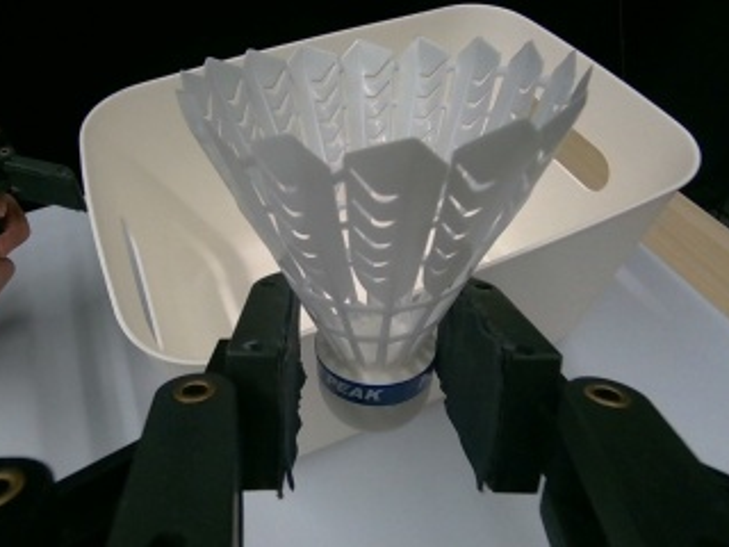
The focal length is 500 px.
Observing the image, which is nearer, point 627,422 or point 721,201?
point 627,422

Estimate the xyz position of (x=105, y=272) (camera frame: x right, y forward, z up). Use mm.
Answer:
(-96, 174, 0)

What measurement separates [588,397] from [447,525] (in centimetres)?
22.8

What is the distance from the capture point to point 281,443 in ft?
0.25

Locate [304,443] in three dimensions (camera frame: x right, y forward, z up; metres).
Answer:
(-0.032, 0.256, -0.089)

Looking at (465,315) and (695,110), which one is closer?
(465,315)

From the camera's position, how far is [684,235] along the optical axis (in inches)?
16.85

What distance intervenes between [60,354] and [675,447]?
35.2cm

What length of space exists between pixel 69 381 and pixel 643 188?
355 millimetres

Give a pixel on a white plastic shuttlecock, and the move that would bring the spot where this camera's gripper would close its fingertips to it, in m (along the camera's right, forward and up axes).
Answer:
(374, 240), offset (0.003, -0.049, 0.013)

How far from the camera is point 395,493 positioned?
274mm

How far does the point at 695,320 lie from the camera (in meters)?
0.35

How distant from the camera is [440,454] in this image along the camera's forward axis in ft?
0.95

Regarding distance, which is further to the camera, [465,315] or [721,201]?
[721,201]

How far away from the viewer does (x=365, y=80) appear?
9.9 cm

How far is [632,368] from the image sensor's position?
12.94 inches

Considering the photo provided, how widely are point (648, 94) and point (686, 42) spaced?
125 millimetres

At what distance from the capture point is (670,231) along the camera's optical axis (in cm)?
43.1
